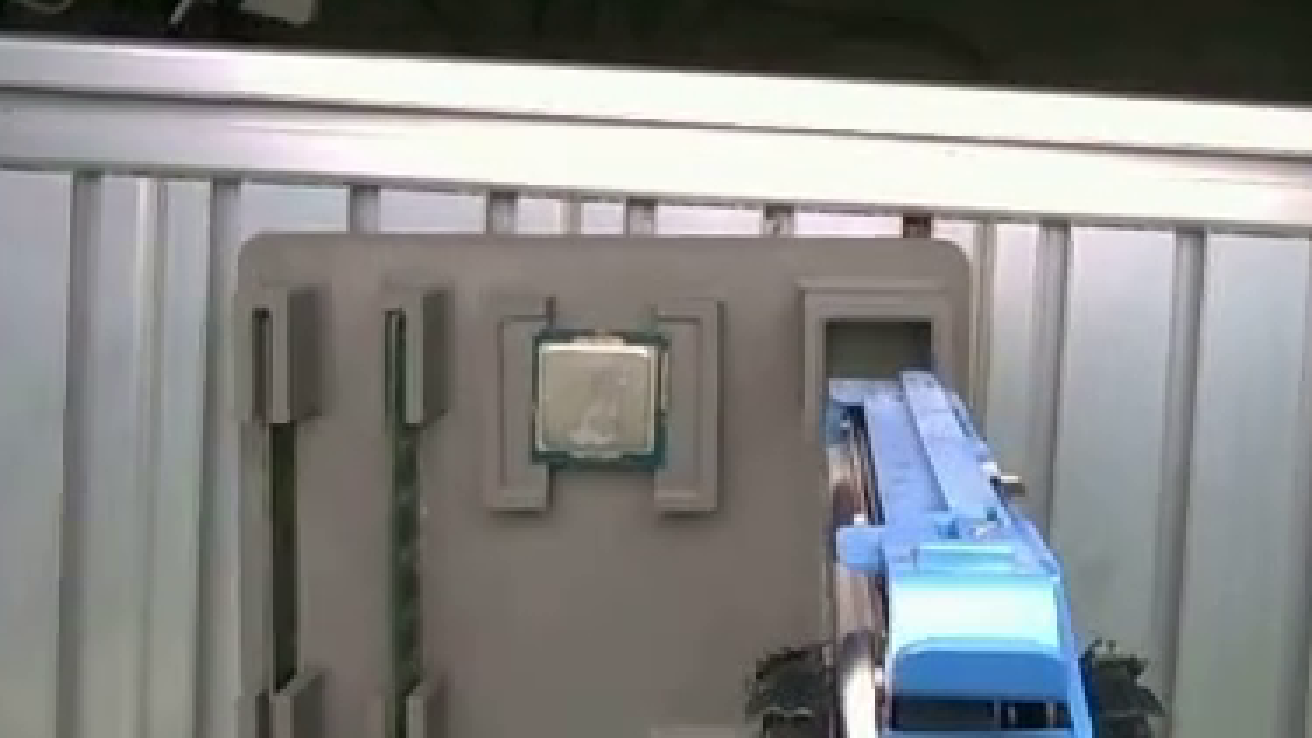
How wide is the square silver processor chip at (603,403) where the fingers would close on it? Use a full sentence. The real-world width of the square silver processor chip at (603,403) is close to 3.4 cm.
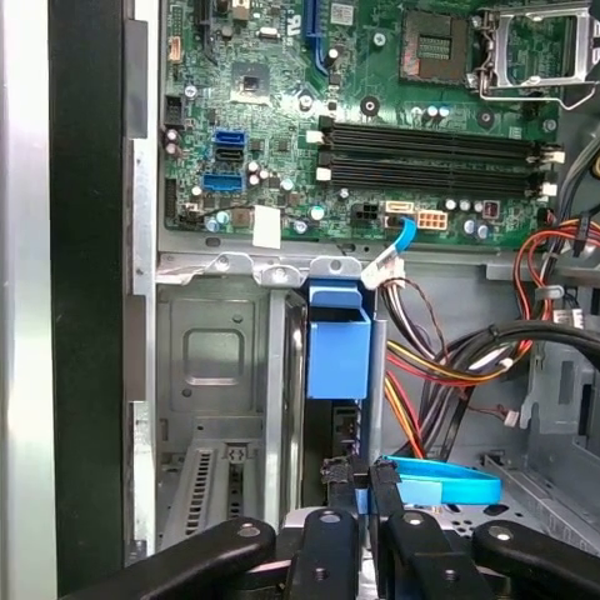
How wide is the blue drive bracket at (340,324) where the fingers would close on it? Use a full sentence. The real-world width of the blue drive bracket at (340,324) is close to 2.1 cm.
